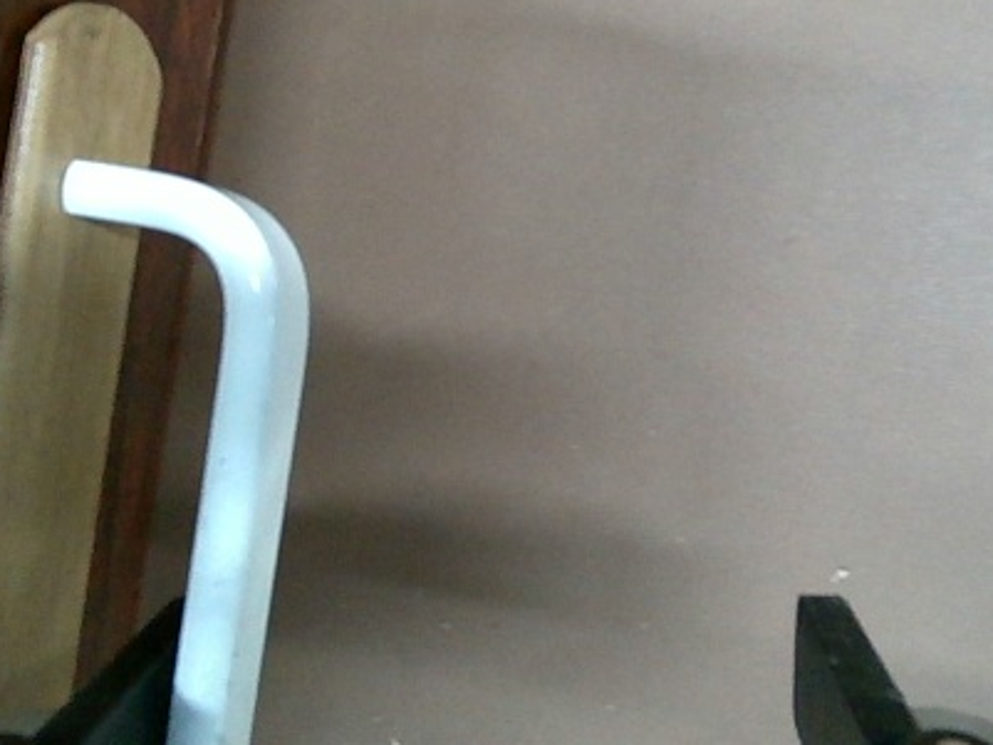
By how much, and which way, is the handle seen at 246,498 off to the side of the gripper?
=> 3.1 cm to the left
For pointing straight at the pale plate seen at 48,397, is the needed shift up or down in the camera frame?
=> up
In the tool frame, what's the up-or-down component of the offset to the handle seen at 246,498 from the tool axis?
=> 3.9 cm up
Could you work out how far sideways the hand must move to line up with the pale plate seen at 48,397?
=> 6.4 cm to the left
